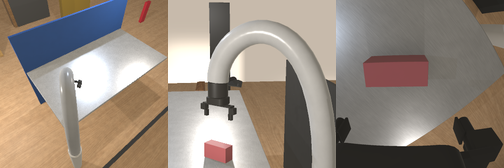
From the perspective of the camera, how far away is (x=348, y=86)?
0.265 metres

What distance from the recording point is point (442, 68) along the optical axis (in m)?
0.267

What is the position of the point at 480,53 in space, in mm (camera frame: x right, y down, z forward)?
(122, -61, 260)

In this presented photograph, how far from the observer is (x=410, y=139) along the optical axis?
331 millimetres

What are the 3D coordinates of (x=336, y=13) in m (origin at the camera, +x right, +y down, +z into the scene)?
(-0.157, -0.135, 0.207)

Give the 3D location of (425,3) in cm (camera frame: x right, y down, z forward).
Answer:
(1.2, -14.2, 21.8)

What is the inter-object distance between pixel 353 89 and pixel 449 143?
3.750ft

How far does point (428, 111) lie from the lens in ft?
0.989

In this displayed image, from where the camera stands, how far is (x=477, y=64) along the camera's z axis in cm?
26.9

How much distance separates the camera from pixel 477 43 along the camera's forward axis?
252 mm

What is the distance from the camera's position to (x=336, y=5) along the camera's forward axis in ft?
0.658

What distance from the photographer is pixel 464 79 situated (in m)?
0.279

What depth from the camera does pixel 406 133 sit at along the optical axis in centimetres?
32.2
